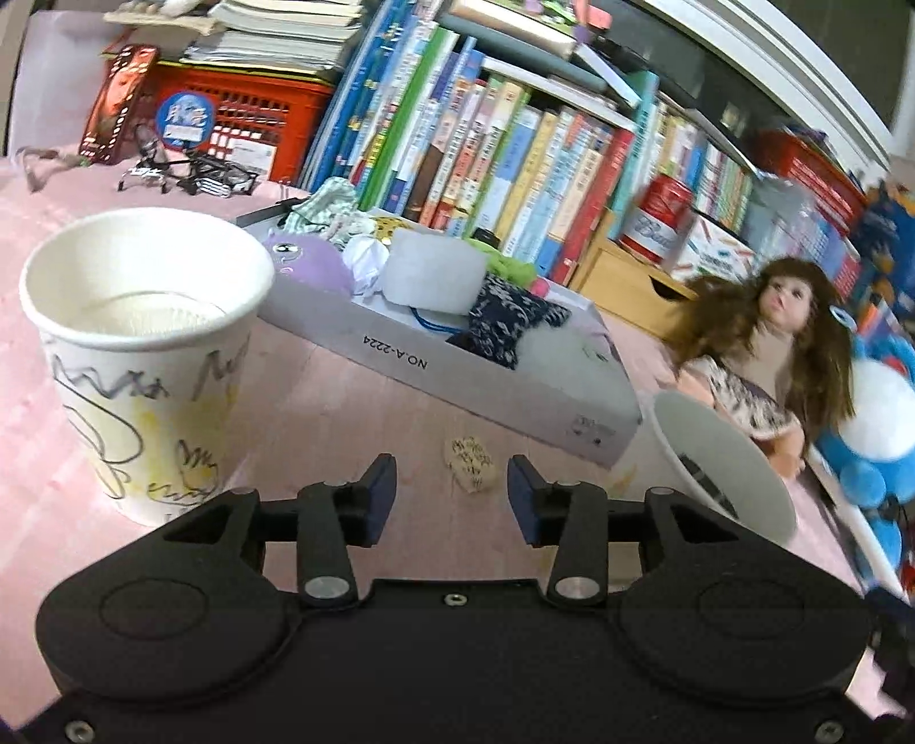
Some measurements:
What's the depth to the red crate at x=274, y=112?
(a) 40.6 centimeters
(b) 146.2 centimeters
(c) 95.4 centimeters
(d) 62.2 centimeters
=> (a)
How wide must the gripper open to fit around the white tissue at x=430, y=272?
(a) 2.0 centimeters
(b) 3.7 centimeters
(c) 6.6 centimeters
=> (c)
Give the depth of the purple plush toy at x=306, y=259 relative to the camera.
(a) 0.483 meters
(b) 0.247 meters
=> (b)
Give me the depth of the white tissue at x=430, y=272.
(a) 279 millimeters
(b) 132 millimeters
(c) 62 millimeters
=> (a)
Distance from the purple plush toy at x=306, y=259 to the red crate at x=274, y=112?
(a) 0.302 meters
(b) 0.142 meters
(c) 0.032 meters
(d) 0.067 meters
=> (a)
